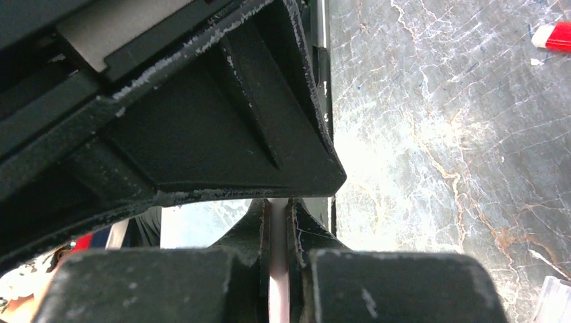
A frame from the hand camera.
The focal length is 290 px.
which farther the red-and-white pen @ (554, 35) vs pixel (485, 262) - Pixel (485, 262)
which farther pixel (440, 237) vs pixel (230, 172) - Pixel (440, 237)
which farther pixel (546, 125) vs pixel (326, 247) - Pixel (546, 125)
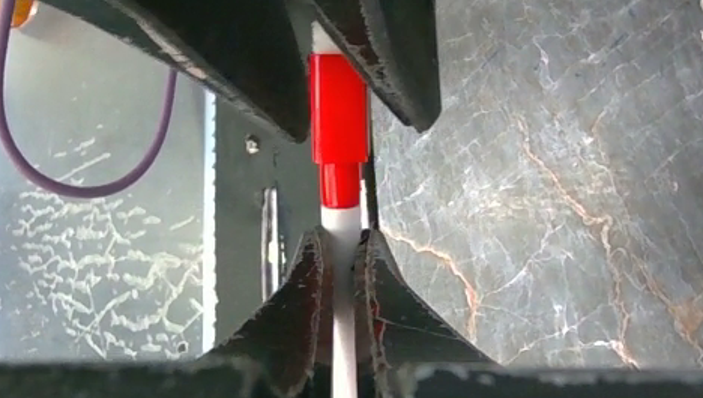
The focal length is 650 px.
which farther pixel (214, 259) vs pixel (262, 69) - Pixel (214, 259)
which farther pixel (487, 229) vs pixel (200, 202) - Pixel (200, 202)
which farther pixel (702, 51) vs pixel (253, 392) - Pixel (702, 51)
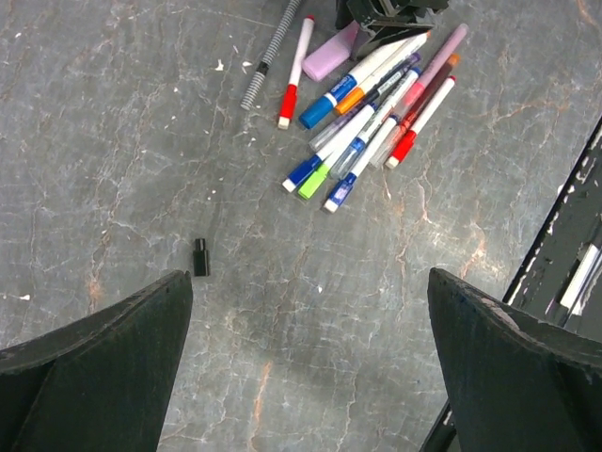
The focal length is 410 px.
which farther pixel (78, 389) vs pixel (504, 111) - Pixel (504, 111)
